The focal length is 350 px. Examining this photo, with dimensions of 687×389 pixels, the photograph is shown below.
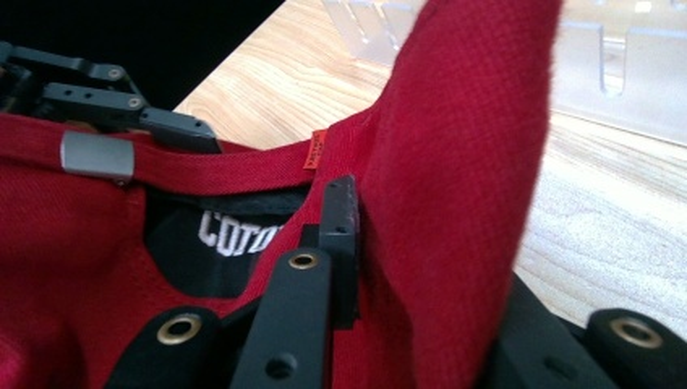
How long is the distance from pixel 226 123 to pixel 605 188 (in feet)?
1.17

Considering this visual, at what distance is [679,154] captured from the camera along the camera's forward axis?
0.18m

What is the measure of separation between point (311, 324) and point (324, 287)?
10mm

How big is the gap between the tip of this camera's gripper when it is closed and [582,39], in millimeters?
142

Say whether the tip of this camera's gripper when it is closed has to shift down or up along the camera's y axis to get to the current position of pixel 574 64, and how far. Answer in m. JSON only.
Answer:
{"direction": "up", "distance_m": 0.073}

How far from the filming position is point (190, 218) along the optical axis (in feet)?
0.70

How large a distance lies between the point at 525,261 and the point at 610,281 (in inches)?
1.41

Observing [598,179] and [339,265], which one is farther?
[598,179]

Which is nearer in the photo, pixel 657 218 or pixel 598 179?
pixel 657 218

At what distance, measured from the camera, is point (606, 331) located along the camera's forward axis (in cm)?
5.7

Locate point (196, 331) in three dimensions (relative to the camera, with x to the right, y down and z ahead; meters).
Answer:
(-0.024, 0.023, 0.058)

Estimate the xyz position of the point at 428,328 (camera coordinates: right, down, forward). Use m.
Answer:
(0.015, 0.024, 0.063)

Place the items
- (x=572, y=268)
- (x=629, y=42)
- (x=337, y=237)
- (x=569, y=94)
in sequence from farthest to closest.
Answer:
(x=569, y=94), (x=572, y=268), (x=629, y=42), (x=337, y=237)

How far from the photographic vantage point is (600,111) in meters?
0.19

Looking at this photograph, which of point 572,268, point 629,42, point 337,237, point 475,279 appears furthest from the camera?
point 572,268

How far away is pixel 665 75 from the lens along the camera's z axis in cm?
15.3

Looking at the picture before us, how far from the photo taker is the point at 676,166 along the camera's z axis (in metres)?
0.17

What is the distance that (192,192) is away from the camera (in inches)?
8.00

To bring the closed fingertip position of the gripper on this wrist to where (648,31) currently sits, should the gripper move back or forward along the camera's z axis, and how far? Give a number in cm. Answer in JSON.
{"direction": "forward", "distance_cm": 3.2}

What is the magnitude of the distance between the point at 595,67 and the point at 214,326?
0.20 m

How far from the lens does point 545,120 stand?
54mm

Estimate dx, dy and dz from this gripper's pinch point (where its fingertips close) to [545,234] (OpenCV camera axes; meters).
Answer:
(0.098, 0.015, 0.074)

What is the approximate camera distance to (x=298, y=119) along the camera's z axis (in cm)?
34.1

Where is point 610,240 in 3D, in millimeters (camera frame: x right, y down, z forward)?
(130, 23, 171)

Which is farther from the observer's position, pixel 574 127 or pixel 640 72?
pixel 574 127

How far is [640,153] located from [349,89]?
8.70 inches

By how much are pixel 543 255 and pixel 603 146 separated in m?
0.07
